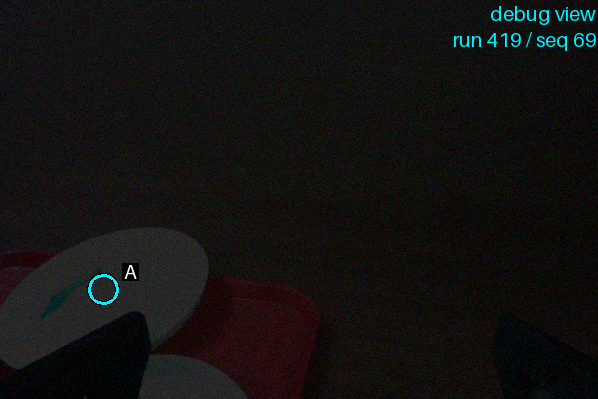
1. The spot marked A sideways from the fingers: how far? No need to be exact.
Left by 23 cm.
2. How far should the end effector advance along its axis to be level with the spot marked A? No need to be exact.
Approx. 22 cm.
